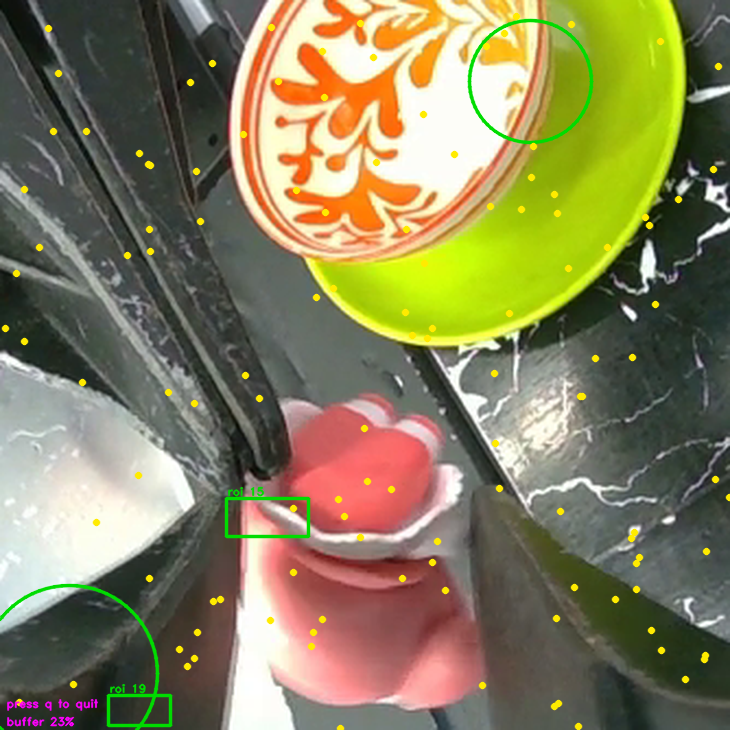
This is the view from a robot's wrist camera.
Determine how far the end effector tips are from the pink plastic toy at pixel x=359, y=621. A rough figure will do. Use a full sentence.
Right now, the pink plastic toy at pixel x=359, y=621 is 21 mm from the gripper tips.
